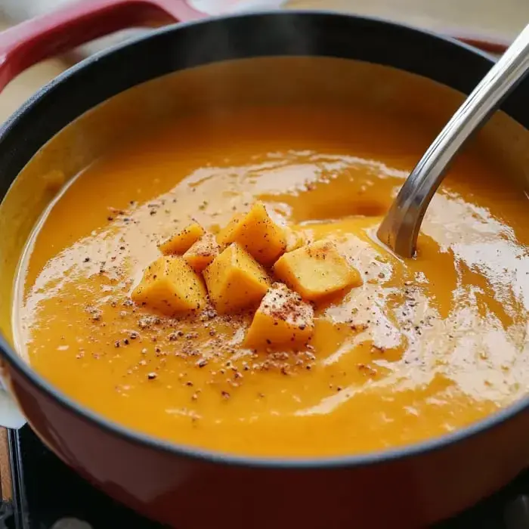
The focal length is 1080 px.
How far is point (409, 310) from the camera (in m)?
0.40
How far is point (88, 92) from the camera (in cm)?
45.5
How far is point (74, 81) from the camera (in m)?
0.44
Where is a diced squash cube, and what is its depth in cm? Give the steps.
Location: (316, 270)
Edge pixels: (273, 266), (359, 275)
Size in pixels = √((359 - 273)² + (275 - 266)²) = 86 px
Real size ≈ 3.2 cm
Distance from the camera = focal length × real size / size in pixels = 1080 × 3.2 / 86 = 40.2 cm
